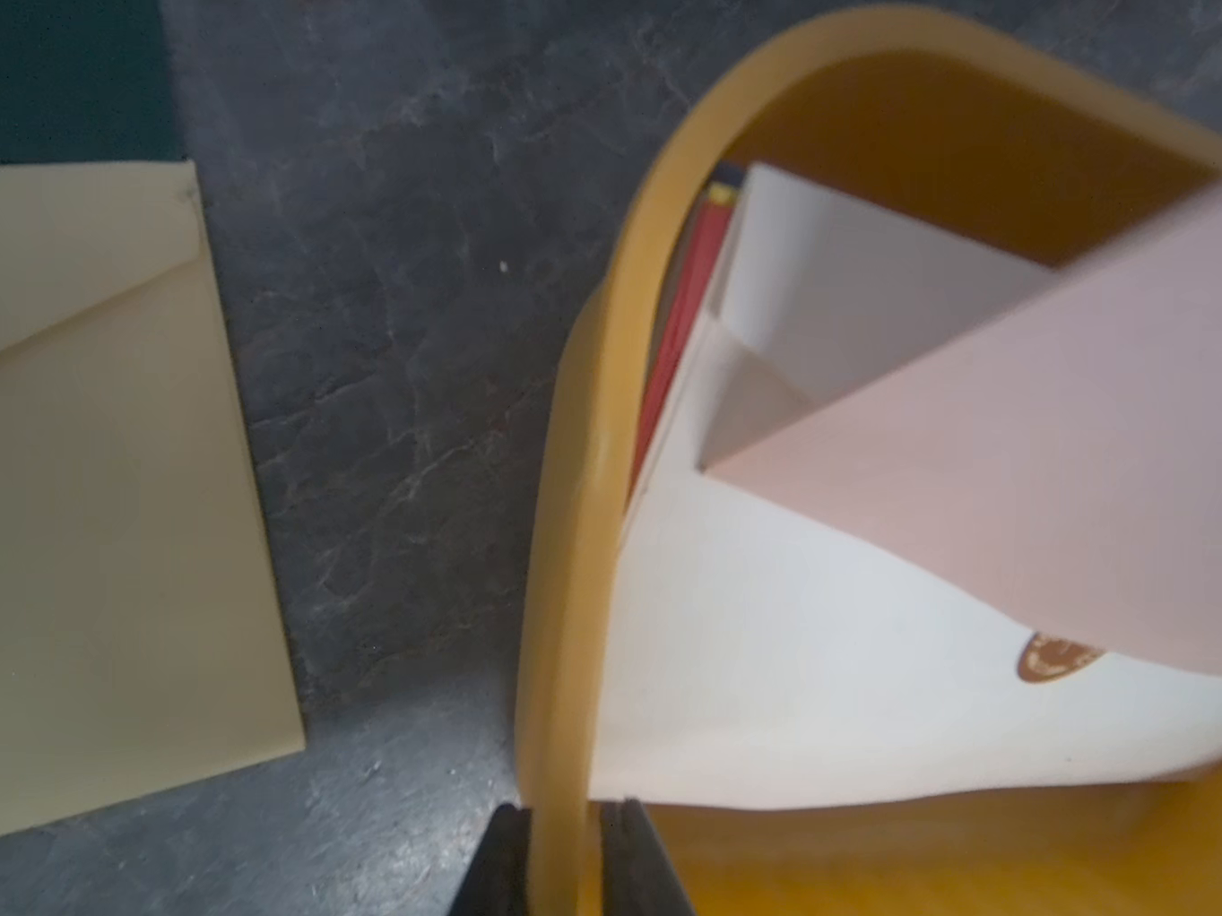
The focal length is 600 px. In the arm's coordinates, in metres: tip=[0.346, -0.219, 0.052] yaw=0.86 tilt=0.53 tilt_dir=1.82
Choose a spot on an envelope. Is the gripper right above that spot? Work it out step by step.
Envelope: at (0, 631)
Going straight down, the gripper lands at: (504, 712)
Error right in the picture ≈ -0.092 m
Error up in the picture ≈ 0.025 m
Picture right, in the arm's axes = (cos(yaw), sin(yaw)) = (cos(0.86), sin(0.86)) = (0.652, 0.758)
Picture up, in the arm's axes = (-sin(yaw), cos(yaw)) = (-0.758, 0.652)
Move = error right × picture right + error up × picture up = -0.092 × (0.652, 0.758) + 0.025 × (-0.758, 0.652) = (-0.079, -0.053) m
Goal = tip + move = (0.346, -0.219) + (-0.079, -0.053) = (0.267, -0.272) m
Length of the move = √((-0.079)² + (-0.053)²) = 0.095 m
Lined up (within 0.02 m)? 0.095 ≥ 0.02, so no
